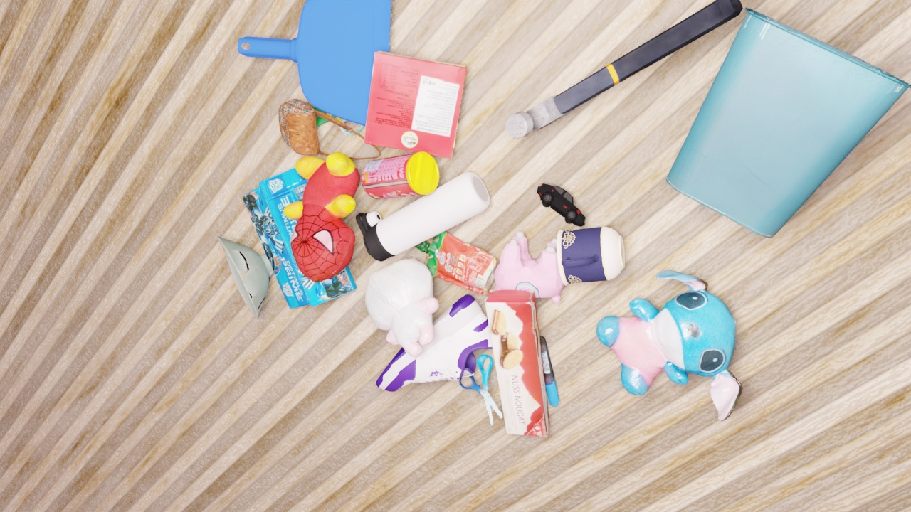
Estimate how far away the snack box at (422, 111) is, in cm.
102.4
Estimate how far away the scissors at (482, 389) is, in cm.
111.4
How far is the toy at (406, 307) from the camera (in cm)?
108.8
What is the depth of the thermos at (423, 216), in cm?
108.1
